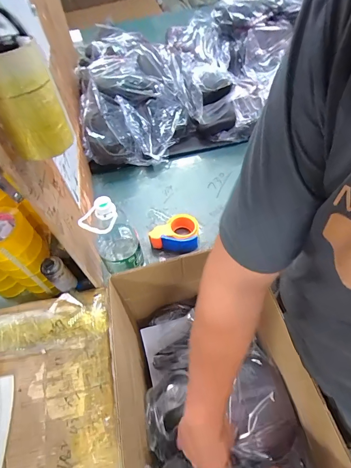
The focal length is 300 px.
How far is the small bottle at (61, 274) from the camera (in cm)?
74.0
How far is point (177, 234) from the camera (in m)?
0.862
